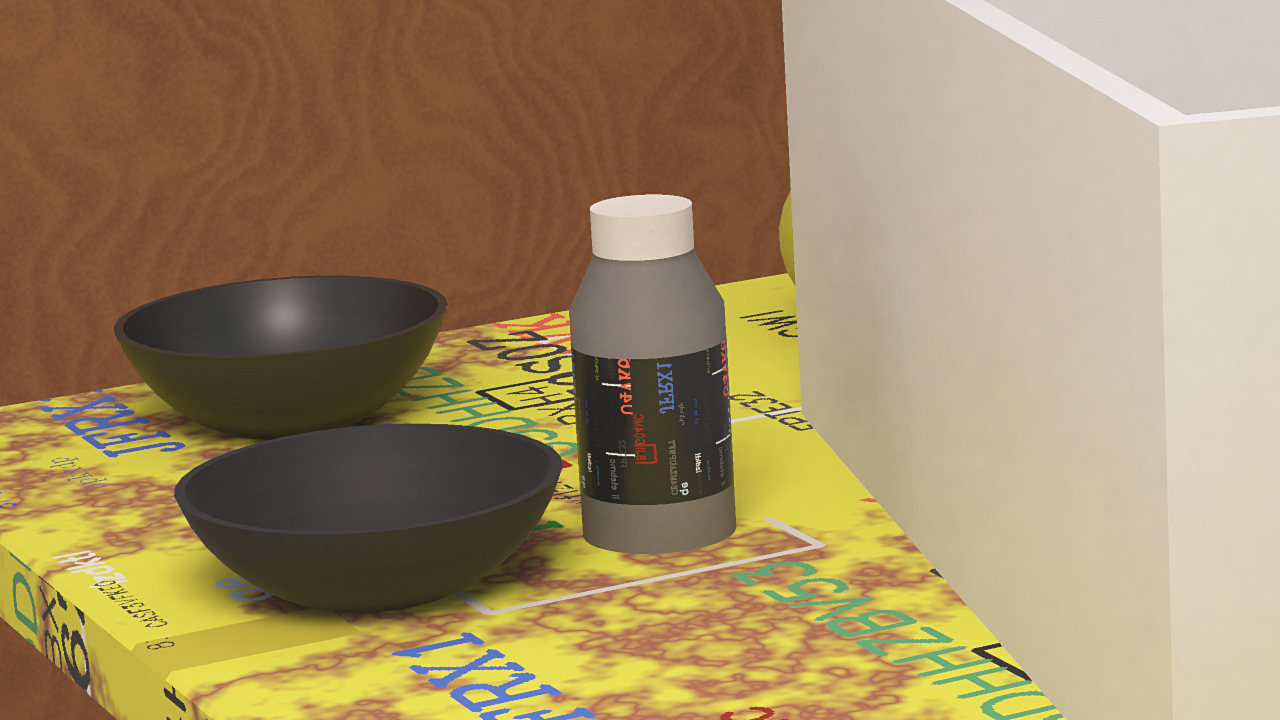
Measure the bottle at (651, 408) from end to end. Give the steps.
Actual size ≈ 10.5 cm
Edge pixels: (640, 195), (660, 553)
Size in the image = √((660 − 640)² + (553 − 195)²) = 359 px
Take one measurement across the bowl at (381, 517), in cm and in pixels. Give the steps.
Actual size ≈ 9.9 cm
Edge pixels: (195, 532), (547, 505)
Size in the image = √((547 − 195)² + (532 − 505)²) = 353 px
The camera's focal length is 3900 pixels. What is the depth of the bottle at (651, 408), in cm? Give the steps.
Distance from the camera = focal length × actual size / size in the image = 3900 × 10.5 / 359 = 114.1 cm
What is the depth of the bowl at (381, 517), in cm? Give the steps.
Distance from the camera = focal length × actual size / size in the image = 3900 × 9.9 / 353 = 109.4 cm
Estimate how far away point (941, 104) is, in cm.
105.5
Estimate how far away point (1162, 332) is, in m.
0.87
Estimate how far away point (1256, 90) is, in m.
1.28
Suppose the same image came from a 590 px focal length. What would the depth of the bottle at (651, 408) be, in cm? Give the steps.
Distance from the camera = focal length × actual size / size in the image = 590 × 10.5 / 359 = 17.3 cm
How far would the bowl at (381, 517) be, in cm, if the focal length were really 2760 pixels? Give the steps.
Distance from the camera = focal length × actual size / size in the image = 2760 × 9.9 / 353 = 77.4 cm
